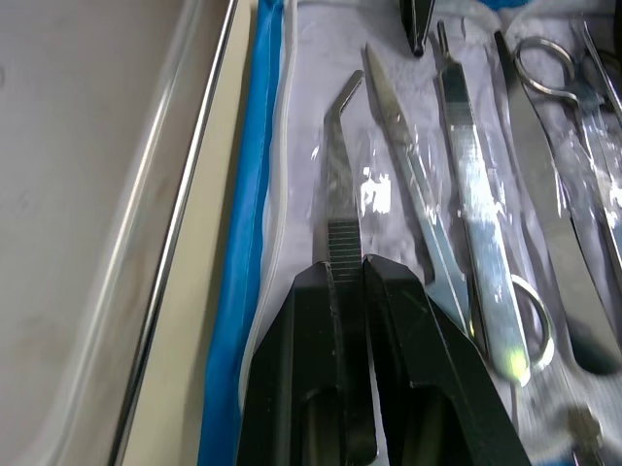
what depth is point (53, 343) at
0.109 m.
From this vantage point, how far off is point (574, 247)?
I'd estimate 0.112 m.
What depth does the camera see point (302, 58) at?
About 0.144 m from the camera.
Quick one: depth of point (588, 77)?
About 0.136 m from the camera.
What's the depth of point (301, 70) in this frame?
Roughly 0.141 m.
